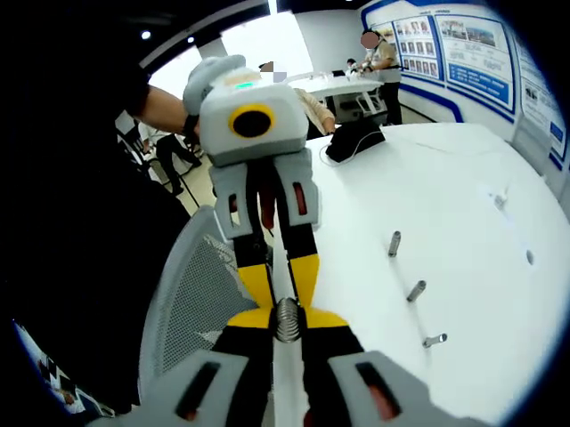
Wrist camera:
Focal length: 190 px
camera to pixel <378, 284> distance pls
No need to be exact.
~27cm
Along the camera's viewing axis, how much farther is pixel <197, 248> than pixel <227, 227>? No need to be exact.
~14cm
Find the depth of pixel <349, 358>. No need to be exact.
~5cm
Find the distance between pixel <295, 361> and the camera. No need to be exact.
~22cm
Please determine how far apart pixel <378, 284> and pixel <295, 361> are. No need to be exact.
~18cm
